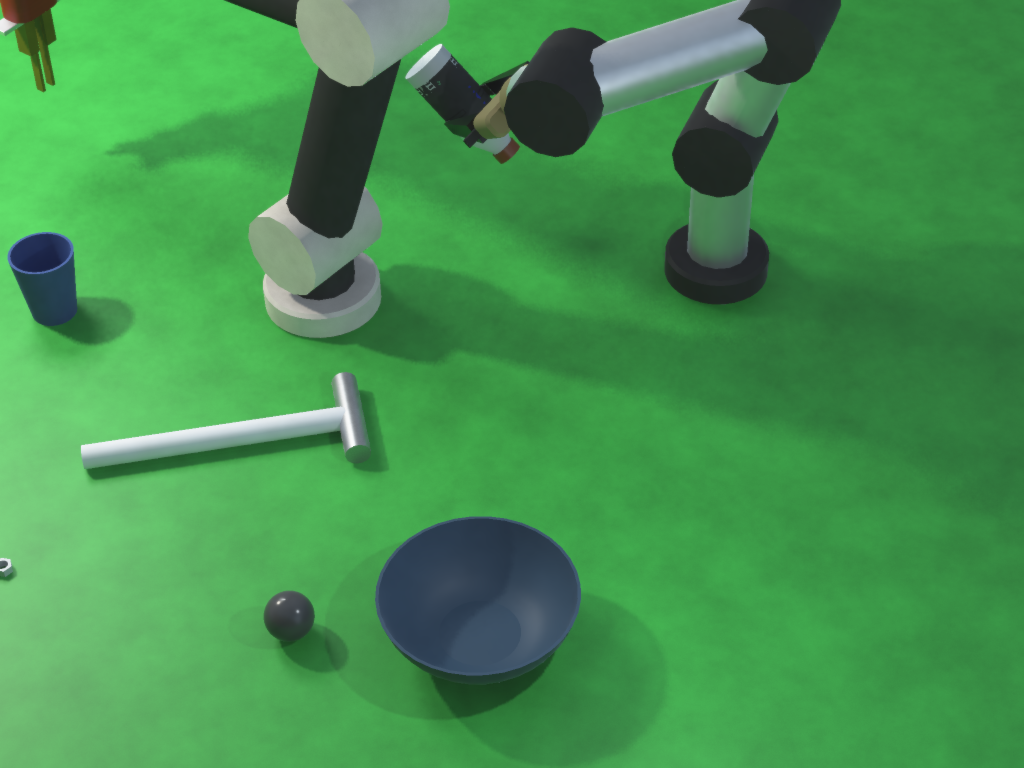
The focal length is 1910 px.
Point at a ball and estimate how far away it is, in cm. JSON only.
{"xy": [289, 616], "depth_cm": 176.6}
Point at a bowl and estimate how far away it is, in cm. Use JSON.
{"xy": [478, 599], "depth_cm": 182.6}
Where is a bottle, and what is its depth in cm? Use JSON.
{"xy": [455, 95], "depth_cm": 211.4}
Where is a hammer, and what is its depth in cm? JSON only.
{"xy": [247, 432], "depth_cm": 196.8}
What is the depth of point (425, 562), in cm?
182.0
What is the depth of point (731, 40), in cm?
187.3
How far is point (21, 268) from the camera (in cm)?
210.9
